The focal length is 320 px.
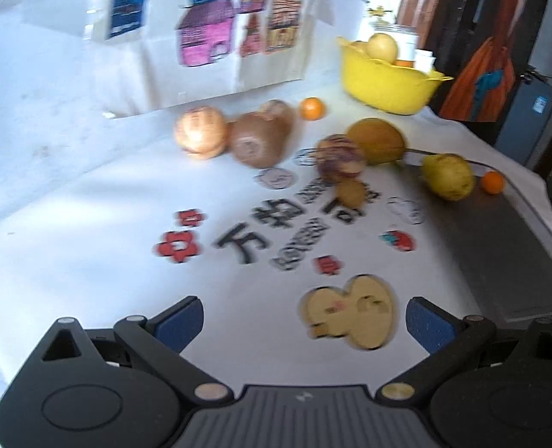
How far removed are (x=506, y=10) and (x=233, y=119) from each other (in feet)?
3.494

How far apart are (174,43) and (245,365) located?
0.282 metres

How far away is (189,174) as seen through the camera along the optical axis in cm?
27.9

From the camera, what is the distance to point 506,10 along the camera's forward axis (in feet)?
2.242

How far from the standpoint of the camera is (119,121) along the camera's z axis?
0.264 metres

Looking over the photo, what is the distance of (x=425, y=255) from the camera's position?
24.9 centimetres

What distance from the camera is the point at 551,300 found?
220 mm

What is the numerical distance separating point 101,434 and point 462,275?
10.68 inches

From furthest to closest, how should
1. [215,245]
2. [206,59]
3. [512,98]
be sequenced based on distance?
1. [512,98]
2. [206,59]
3. [215,245]

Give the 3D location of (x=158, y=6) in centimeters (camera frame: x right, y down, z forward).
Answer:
(-11.0, -19.2, 22.1)

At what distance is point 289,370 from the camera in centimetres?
15.9

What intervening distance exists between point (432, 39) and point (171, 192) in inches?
30.54

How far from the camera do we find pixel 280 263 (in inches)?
8.58

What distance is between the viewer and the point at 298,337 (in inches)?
6.92

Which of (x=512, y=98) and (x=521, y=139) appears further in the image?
(x=521, y=139)

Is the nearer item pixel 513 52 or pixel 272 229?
pixel 272 229

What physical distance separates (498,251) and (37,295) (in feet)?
1.301

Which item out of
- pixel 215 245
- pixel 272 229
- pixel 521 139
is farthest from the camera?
pixel 521 139

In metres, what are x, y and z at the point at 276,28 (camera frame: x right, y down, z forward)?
(-0.005, -0.259, 0.364)

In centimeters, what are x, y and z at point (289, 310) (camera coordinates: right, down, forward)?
(0.8, 5.3, 19.0)

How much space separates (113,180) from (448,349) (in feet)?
0.887

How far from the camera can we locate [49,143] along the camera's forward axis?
21.0 cm
